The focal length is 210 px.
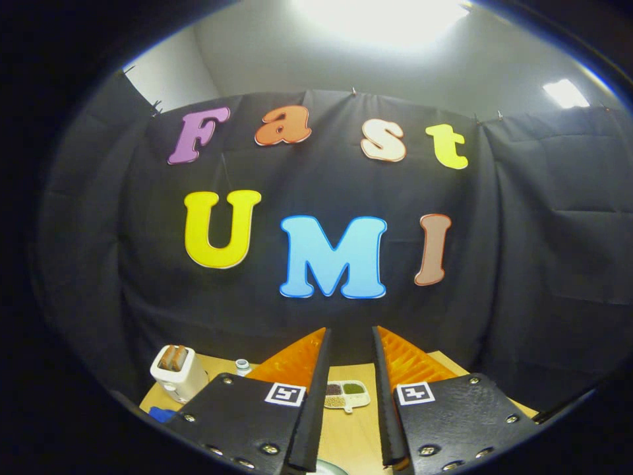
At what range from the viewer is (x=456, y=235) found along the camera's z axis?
64.8cm

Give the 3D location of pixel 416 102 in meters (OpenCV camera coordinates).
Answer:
(0.365, -0.638, 0.616)

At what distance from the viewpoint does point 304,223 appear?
60.7 centimetres

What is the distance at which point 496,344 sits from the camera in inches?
20.23

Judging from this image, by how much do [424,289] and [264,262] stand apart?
54.1 centimetres

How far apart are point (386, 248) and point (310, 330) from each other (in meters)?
0.388

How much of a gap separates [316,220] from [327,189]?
4.28 inches

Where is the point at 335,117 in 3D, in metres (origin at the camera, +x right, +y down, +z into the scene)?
(0.044, -0.458, 0.601)

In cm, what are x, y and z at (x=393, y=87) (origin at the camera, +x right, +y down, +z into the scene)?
(27.1, -71.5, 60.9)

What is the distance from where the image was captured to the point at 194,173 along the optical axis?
0.574 meters

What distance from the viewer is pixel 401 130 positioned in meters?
0.615

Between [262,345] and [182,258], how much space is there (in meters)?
0.412

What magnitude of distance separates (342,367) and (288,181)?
77.6cm

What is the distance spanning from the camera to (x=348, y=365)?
67.4cm

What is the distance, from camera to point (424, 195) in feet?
2.063

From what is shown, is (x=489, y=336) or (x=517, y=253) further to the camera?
(x=489, y=336)

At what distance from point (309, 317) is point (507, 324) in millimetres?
765

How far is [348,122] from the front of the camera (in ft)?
1.981

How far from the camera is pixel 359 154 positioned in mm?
612
